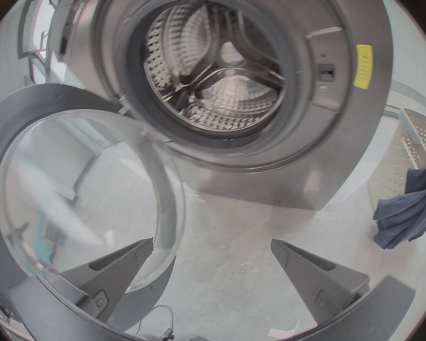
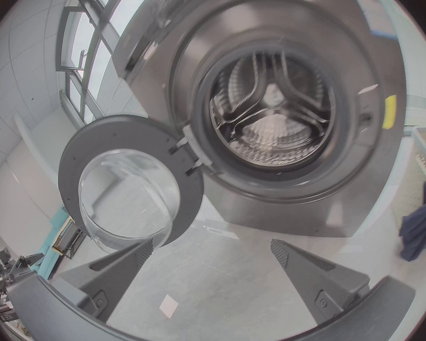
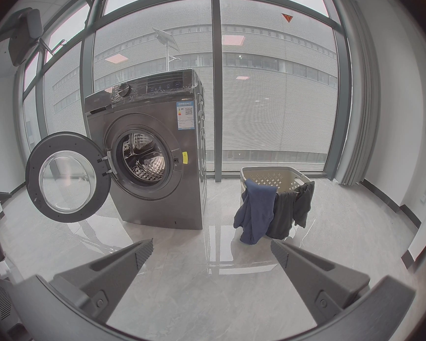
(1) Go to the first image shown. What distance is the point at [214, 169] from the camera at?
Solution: Around 374 millimeters.
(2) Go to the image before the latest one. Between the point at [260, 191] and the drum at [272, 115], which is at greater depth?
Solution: The drum at [272, 115].
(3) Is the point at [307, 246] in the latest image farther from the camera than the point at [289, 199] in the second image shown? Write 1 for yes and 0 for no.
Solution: 1
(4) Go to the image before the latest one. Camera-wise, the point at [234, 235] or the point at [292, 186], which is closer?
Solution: The point at [292, 186].
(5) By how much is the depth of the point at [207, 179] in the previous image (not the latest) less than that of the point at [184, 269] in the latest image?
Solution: 85 millimeters.
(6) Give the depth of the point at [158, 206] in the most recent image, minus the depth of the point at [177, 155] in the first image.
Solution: 275 millimeters.
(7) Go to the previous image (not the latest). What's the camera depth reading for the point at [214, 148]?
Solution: Around 343 millimeters.
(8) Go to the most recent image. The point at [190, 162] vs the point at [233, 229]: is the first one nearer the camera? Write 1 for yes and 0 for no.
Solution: 1
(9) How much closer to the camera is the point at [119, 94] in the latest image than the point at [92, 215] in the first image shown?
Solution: 575 millimeters.
